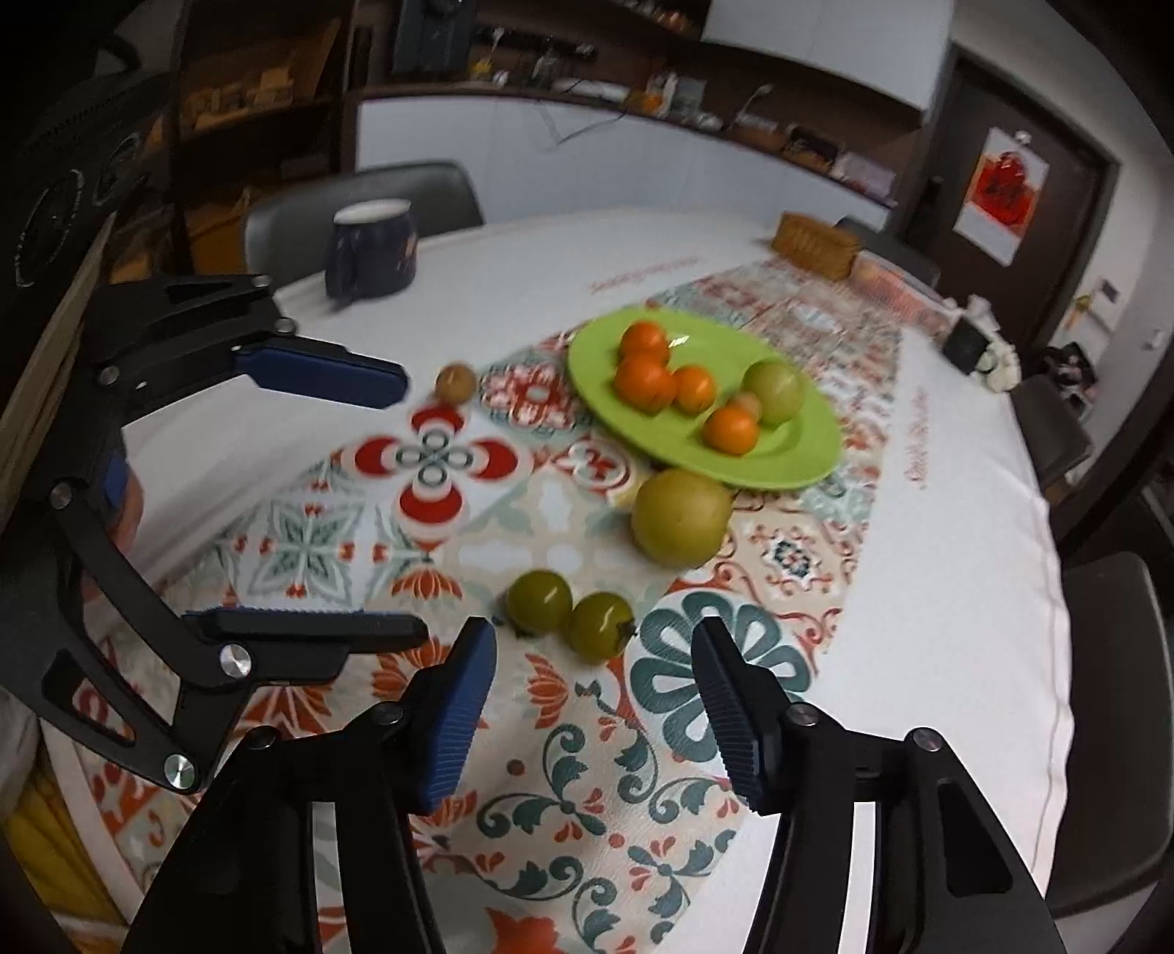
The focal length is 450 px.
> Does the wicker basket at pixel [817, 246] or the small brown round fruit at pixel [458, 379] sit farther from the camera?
the wicker basket
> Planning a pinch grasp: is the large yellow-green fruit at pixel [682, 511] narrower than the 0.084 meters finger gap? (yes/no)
yes
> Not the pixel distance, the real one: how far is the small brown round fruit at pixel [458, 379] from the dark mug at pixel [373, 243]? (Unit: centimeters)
20.5 centimeters
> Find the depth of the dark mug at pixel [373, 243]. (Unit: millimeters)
327 millimeters
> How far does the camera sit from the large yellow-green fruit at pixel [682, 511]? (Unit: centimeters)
20.3 centimeters
